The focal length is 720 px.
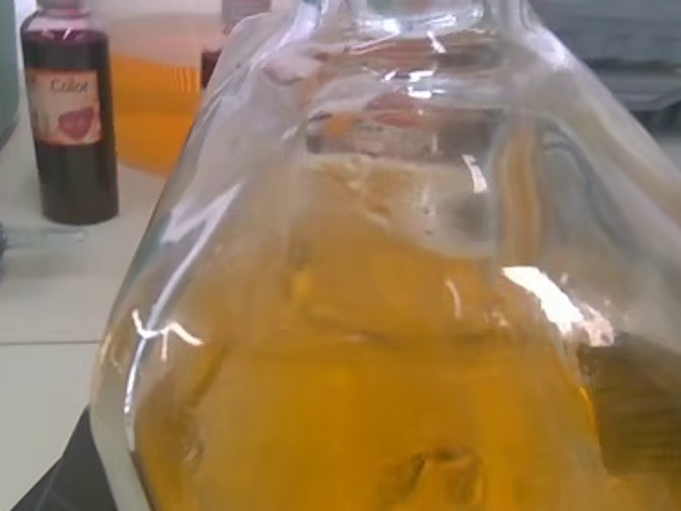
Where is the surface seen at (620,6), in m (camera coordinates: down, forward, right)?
(-0.110, 0.324, 0.124)

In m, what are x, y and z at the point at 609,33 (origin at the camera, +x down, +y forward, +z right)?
(-0.100, 0.329, 0.121)

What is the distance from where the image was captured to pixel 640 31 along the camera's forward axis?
33.3cm

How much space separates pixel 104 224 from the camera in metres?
0.356

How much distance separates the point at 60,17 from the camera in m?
0.322

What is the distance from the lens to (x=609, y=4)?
32.3 cm

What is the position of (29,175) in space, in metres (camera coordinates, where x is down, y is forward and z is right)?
(-0.043, 0.393, -0.170)

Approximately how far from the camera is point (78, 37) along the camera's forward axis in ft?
1.063

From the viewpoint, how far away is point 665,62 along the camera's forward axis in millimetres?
344

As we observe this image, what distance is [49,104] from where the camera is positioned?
32.6cm

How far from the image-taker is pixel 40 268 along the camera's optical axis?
0.312 meters

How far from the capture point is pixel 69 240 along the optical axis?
0.338 m
